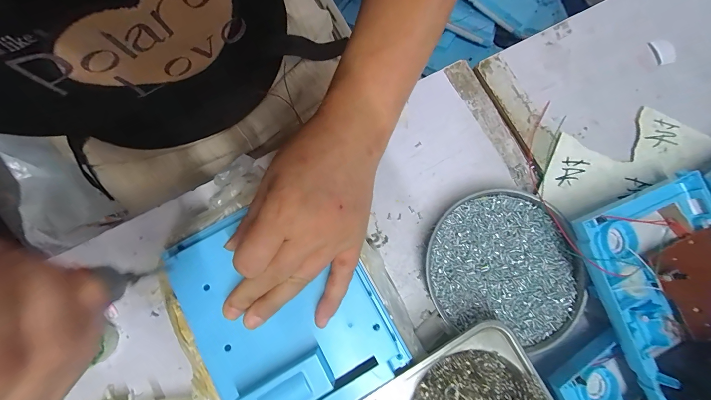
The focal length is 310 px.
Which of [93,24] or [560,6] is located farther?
[560,6]

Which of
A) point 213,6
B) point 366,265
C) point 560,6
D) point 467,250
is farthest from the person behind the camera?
point 560,6

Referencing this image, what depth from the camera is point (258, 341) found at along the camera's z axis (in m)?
0.215

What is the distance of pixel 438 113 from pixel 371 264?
169 millimetres

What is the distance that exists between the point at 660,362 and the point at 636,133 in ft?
0.681

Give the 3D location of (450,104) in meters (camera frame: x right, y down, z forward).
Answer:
(0.097, -0.097, 0.311)

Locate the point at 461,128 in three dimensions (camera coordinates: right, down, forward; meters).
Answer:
(0.106, -0.072, 0.309)

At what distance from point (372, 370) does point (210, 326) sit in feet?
0.387

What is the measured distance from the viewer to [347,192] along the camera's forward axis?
19.5cm

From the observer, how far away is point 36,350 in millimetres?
100

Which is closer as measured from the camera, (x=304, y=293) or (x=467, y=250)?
(x=304, y=293)

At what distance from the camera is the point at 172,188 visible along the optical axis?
0.351 meters

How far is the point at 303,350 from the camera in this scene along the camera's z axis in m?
0.214

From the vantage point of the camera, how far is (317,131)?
0.199m

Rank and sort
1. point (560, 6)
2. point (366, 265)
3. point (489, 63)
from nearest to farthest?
1. point (366, 265)
2. point (489, 63)
3. point (560, 6)

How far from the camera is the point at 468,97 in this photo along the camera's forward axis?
0.312 m

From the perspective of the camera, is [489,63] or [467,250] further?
[489,63]

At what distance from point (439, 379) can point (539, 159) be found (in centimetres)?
21.7

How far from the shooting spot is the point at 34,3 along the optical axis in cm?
13.4

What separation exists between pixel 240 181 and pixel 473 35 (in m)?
0.606

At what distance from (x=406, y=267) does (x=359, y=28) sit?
0.201m

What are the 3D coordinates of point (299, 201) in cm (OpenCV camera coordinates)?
(-3.2, 0.1, 17.7)

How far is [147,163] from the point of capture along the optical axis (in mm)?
351
